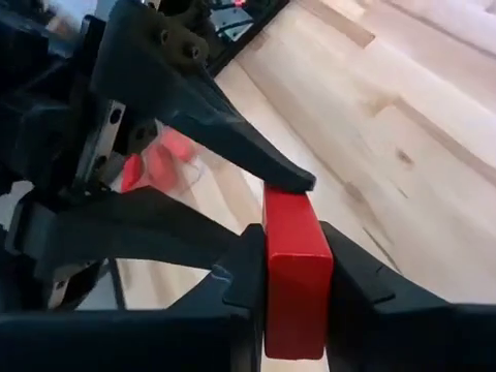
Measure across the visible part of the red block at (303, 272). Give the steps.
True size ≈ 1.5 cm
Endpoints: (268, 272), (331, 272)
Size in pixels = 331 - 268 = 63 px
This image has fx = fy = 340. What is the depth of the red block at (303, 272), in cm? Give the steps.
Depth = focal length * true size / size in pixels = 340 * 1.5 / 63 = 8.1 cm
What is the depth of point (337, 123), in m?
0.433
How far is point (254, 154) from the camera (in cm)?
11.1
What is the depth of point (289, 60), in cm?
52.4
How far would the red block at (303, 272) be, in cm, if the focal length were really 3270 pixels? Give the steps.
Depth = focal length * true size / size in pixels = 3270 * 1.5 / 63 = 77.9 cm
